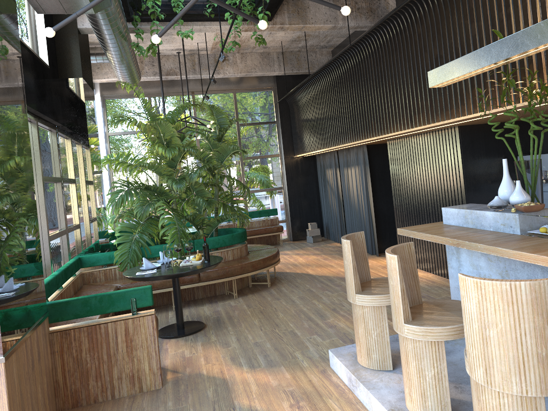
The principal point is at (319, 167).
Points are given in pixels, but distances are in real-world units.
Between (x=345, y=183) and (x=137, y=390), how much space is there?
21.0 ft

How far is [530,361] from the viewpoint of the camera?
197 cm

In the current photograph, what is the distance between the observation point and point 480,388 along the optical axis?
2.15m

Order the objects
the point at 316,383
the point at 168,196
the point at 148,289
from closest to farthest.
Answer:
the point at 316,383
the point at 148,289
the point at 168,196

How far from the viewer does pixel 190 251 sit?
6.81 m

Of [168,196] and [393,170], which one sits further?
[393,170]

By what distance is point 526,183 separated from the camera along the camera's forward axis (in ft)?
12.2

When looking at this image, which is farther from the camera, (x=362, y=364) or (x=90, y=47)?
(x=90, y=47)

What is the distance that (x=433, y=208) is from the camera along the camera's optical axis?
21.8 ft

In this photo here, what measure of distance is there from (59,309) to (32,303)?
0.40 metres

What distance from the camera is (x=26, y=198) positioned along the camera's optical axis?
11.5 ft

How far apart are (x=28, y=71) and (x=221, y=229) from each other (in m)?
3.91

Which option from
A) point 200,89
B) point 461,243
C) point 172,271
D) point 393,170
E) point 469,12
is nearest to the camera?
point 461,243

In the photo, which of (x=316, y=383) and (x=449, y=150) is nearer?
(x=316, y=383)

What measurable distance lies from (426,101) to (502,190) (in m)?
2.10

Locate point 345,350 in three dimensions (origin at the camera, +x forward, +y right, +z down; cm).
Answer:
(395, 22, 152)

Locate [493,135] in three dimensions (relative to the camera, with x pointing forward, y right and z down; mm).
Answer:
(6052, 2213, -406)

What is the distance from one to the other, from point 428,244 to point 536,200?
330 cm

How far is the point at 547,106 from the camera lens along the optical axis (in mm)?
4356

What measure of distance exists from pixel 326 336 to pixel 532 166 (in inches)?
100

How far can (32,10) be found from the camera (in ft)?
18.9

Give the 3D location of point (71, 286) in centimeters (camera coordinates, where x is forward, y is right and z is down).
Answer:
(575, -300, 143)

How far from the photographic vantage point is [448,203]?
6.27 m
